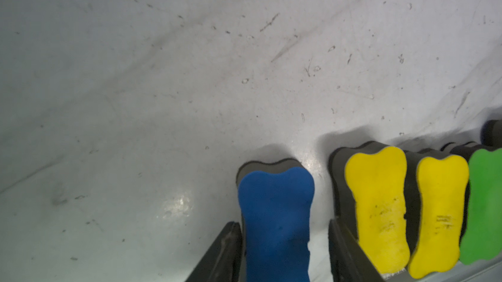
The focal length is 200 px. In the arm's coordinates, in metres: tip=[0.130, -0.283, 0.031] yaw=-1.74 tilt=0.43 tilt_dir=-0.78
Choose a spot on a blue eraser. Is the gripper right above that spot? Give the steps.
Blue eraser: pixel (275, 245)
Going straight down, the gripper lands at: (279, 228)
Offset right in the image ≈ -0.004 m
Offset up in the image ≈ -0.003 m
Image right, in the arm's axes = (cos(yaw), sin(yaw)) = (cos(-1.74), sin(-1.74)) = (-0.168, -0.986)
Image up, in the arm's axes = (-sin(yaw), cos(yaw)) = (0.986, -0.168)
Move = offset right × image right + offset up × image up = -0.004 × (-0.168, -0.986) + (-0.003) × (0.986, -0.168) = (-0.002, 0.004) m
Goal = tip + move = (0.130, -0.283) + (-0.002, 0.004) = (0.128, -0.279) m
Distance to move = √((-0.002)² + 0.004²) = 0.004 m
Lined up (within 0.02 m)? 0.004 < 0.02, so yes
